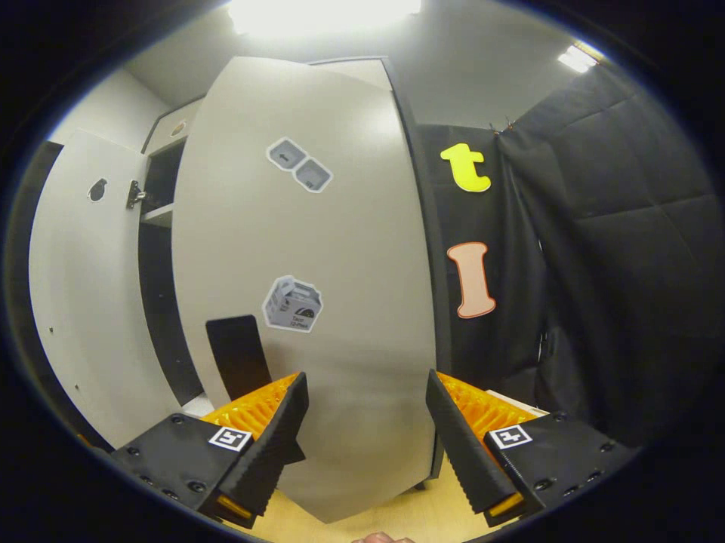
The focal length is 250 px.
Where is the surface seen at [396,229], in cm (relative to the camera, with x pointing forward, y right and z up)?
(23.8, 3.5, 4.9)

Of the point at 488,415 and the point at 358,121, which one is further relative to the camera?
the point at 358,121

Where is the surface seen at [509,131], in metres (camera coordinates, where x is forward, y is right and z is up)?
(0.778, 0.685, 0.755)

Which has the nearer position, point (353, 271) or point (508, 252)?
point (353, 271)

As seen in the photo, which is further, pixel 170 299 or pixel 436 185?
pixel 436 185

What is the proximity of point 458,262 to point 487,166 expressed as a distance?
21.43 inches

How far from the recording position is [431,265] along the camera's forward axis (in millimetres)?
246

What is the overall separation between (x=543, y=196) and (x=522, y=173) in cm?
17.6

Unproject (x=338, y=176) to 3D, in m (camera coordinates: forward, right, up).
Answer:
(0.233, -0.025, 0.113)

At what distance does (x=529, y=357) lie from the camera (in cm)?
75.7

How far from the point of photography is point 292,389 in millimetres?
121

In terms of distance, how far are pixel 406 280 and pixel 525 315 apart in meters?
0.840

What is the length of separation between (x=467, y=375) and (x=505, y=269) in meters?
0.495

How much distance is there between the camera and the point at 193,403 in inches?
13.32

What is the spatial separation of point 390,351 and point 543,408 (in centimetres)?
101.5

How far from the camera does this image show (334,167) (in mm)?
232

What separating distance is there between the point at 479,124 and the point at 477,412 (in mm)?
1347

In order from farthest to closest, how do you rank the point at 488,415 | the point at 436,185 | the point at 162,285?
the point at 436,185 → the point at 162,285 → the point at 488,415

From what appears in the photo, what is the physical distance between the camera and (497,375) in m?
0.792

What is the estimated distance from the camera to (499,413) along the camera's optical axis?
79 mm

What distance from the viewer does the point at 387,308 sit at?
0.233 metres

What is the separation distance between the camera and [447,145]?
34.10 inches

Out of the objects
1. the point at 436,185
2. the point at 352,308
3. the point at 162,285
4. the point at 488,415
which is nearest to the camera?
the point at 488,415
